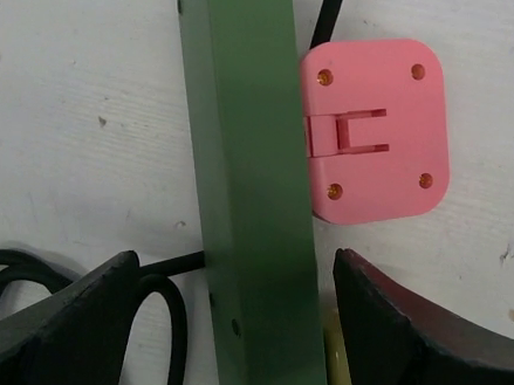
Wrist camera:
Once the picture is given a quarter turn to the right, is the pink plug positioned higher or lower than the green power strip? lower
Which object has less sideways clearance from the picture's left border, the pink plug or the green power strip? the green power strip
